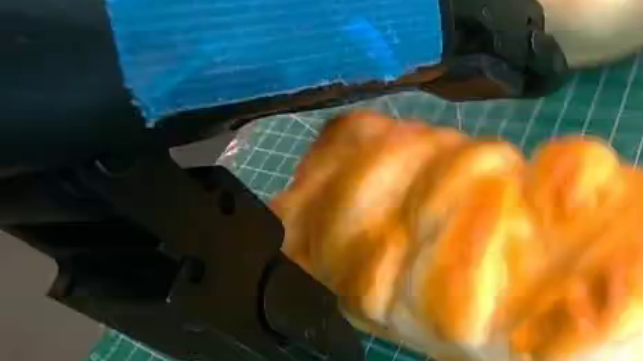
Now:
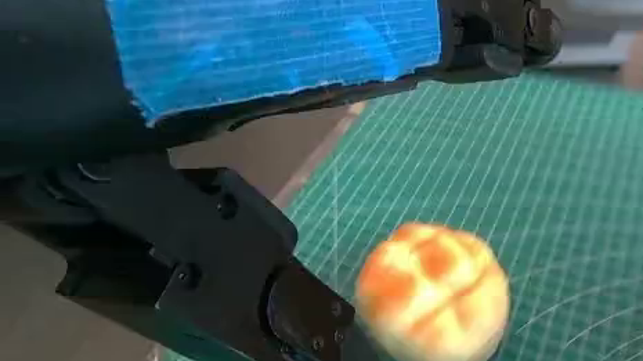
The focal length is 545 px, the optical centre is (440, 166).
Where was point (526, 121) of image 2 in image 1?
out of view
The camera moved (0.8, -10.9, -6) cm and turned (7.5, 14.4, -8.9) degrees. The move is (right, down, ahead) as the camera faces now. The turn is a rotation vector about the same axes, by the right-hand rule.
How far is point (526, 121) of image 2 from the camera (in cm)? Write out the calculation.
Match in image 1: out of view, so can't triangulate
Depth ≈ 40.6 cm
